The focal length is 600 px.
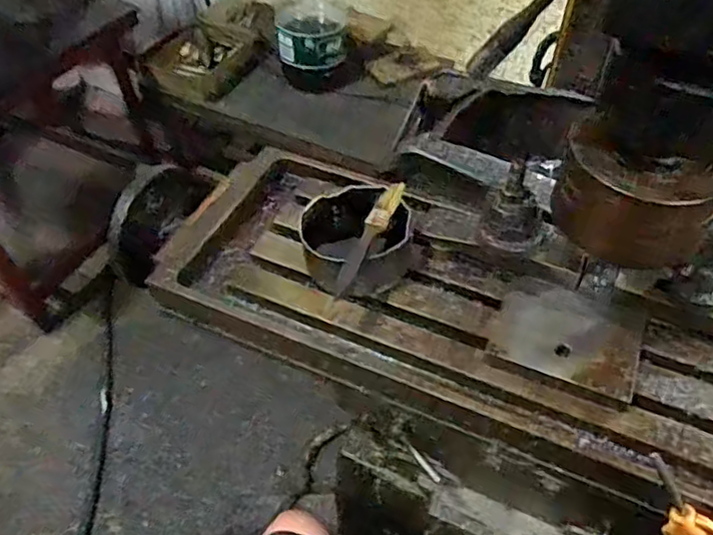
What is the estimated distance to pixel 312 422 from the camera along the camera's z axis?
55.83 inches

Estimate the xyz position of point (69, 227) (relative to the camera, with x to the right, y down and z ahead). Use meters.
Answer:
(-0.828, -0.114, 1.763)

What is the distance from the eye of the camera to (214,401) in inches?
58.91

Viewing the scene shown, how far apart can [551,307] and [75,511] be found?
1.228 m

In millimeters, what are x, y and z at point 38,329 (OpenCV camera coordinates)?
(-864, 169, 1658)

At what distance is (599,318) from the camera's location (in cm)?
55.1

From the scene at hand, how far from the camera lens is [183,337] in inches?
61.90

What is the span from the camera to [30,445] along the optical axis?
144.9 centimetres

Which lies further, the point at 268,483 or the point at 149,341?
the point at 149,341

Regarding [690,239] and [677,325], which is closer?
[690,239]

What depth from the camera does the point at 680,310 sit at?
0.545 m

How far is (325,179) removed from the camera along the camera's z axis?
73.9 cm

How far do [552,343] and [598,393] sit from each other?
57mm

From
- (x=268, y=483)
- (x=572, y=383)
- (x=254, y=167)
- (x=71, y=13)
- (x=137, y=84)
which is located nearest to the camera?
(x=572, y=383)

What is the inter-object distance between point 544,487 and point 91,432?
1.241 meters

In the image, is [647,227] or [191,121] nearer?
[647,227]

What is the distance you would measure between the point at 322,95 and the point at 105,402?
1002 mm

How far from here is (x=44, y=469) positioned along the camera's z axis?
140.8cm

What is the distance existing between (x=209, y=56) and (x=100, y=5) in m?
0.321

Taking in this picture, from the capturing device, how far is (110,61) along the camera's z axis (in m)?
1.710

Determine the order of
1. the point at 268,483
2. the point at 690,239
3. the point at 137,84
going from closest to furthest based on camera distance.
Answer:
the point at 690,239, the point at 268,483, the point at 137,84

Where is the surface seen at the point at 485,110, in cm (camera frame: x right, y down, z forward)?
(18.2, -22.1, 84.1)

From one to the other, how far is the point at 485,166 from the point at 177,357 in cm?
109.8
